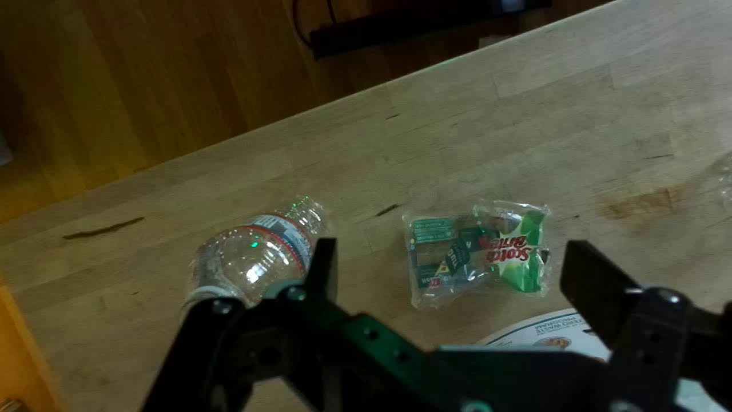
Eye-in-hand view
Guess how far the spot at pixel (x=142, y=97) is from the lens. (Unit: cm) approx. 126.6 centimetres
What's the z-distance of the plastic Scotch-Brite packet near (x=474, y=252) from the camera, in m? approx. 0.342 metres
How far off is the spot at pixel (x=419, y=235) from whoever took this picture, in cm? approx. 36.7 centimetres
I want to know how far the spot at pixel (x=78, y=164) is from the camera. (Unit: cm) approx. 131.8 centimetres
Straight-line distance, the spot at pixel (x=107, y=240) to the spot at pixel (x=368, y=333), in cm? approx. 38.7 centimetres
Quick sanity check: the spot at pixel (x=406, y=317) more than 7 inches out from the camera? yes
